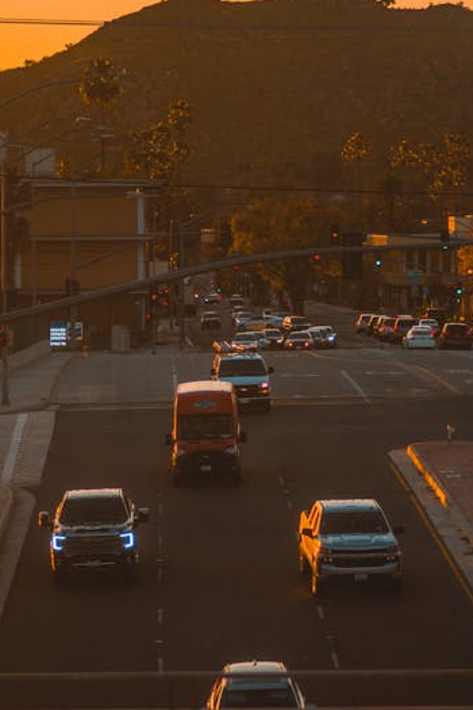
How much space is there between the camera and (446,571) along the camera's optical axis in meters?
38.6

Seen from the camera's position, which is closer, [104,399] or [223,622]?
[223,622]

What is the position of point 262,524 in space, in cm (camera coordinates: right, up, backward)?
(70, -449, -4500)

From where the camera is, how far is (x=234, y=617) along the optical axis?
34274mm

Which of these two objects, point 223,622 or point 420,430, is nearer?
point 223,622

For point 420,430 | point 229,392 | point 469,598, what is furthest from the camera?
point 420,430

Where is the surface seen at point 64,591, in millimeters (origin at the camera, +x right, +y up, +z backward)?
(-3851, -5286, -37827)

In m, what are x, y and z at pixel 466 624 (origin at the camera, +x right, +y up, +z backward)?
(4.54, -5.30, -33.31)

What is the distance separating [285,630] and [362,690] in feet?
17.1

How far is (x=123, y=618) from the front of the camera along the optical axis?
114 feet

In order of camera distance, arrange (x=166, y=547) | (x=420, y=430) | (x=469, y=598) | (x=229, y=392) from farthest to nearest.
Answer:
1. (x=420, y=430)
2. (x=229, y=392)
3. (x=166, y=547)
4. (x=469, y=598)

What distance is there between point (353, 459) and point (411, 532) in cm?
1215

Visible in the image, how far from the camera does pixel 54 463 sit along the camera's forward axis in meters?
56.5

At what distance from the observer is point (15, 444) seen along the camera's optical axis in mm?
60725

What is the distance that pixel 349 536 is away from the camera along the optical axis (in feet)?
121

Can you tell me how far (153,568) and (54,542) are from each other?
270 centimetres

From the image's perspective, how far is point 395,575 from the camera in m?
36.3

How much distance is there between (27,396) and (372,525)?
127 feet

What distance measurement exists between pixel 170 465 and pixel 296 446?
550cm

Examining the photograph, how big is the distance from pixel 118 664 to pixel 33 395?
44.6 metres

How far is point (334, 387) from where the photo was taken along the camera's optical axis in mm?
76776

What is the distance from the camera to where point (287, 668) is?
28.9 meters

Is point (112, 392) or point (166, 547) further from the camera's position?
point (112, 392)
